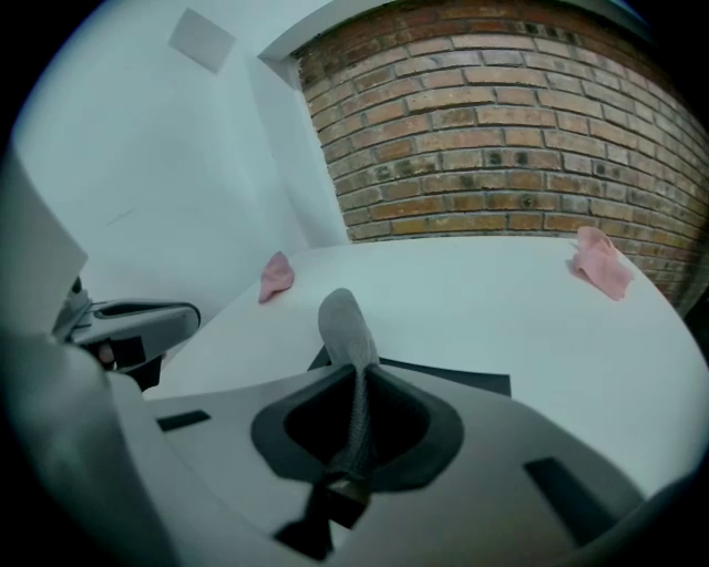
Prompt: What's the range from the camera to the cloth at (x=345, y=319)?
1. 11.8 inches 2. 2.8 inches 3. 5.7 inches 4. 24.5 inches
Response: 3

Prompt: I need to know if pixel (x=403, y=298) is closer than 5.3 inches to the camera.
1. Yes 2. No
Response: 2

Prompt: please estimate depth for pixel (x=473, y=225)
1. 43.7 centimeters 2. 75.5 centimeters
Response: 1

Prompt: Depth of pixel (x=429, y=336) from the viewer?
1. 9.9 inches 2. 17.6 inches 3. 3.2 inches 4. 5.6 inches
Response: 4

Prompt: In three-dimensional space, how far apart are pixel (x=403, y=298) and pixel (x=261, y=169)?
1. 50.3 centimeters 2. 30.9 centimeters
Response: 1

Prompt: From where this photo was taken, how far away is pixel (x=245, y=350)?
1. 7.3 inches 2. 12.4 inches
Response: 1

